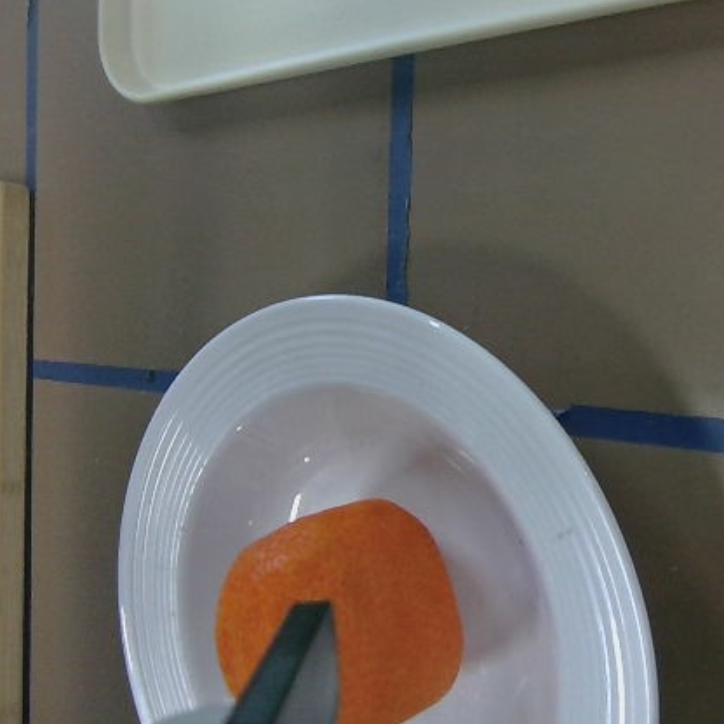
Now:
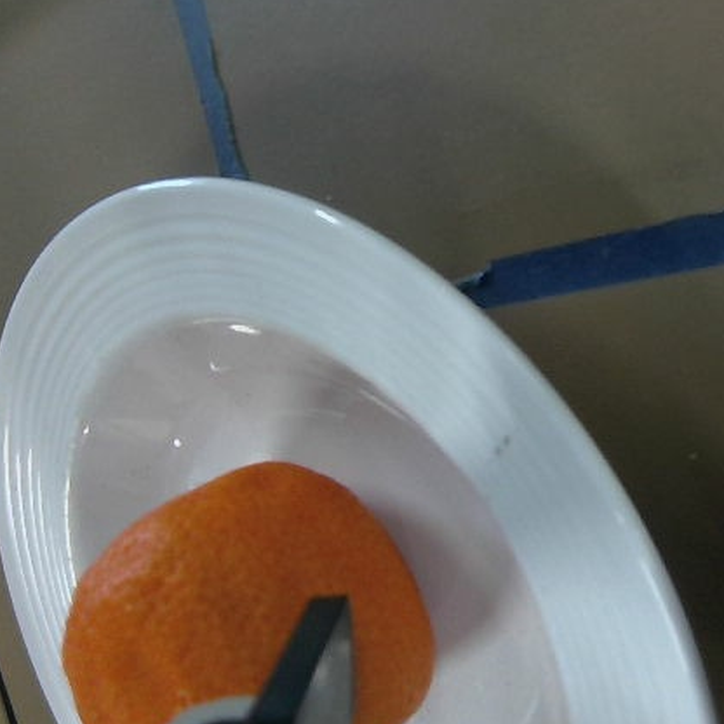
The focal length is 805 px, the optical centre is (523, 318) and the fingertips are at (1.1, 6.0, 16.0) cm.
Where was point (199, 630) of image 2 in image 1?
[339, 604]
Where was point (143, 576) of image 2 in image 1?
[306, 559]
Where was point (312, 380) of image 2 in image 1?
[419, 448]
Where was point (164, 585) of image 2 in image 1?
[320, 568]
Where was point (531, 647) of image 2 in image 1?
[530, 672]
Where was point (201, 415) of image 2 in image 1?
[321, 447]
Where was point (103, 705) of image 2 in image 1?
[259, 639]
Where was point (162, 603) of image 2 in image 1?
[317, 580]
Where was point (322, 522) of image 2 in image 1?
[418, 551]
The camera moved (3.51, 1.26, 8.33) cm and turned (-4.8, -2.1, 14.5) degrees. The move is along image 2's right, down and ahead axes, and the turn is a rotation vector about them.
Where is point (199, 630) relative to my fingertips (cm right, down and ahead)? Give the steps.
Same point in image 1: (339, 604)
Lens distortion: small
With the camera's turn undone = (339, 604) rotated by (4.8, 2.1, -14.5) degrees = (440, 561)
Disparity in x = 440 - 199 = 241 px
Pixels from centre = 440 - 523 = -83 px
Depth = (focal length · move right - pixels from centre · move ahead) / disparity = (805 · 3.51 - (-83) · 8.33) / 241 = (2825.55 - (-691.39)) / 241 = 3516.94 / 241 = 14.6 cm
Right of the camera = (x - centre x) · depth / focal length = (199 - 523) · 14.6 / 805 = -5.9 cm
Down from the camera = (y - centre y) · depth / focal length = (630 - 318) · 14.6 / 805 = 5.7 cm
Offset = (right, down, depth) - fingertips = (-5.9, 5.7, 14.6) - (1.1, 6.0, 16.0) = (-7.0, -0.3, -1.4) cm
Between the fingers? no
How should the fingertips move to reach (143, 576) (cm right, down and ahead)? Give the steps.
Same point in image 1: (306, 559)
Lens distortion: small
With the camera's turn undone = (306, 559) rotated by (4.8, 2.1, -14.5) degrees = (398, 527)
Disparity in x = 398 - 143 = 255 px
Pixels from centre = 398 - 523 = -125 px
Depth = (focal length · move right - pixels from centre · move ahead) / disparity = (805 · 3.51 - (-125) · 8.33) / 255 = (2825.55 - (-1041.25)) / 255 = 3866.8 / 255 = 15.2 cm
Right of the camera = (x - centre x) · depth / focal length = (143 - 523) · 15.2 / 805 = -7.2 cm
Down from the camera = (y - centre y) · depth / focal length = (576 - 318) · 15.2 / 805 = 4.9 cm
Offset = (right, down, depth) - fingertips = (-7.2, 4.9, 15.2) - (1.1, 6.0, 16.0) = (-8.3, -1.1, -0.8) cm
Between the fingers? no
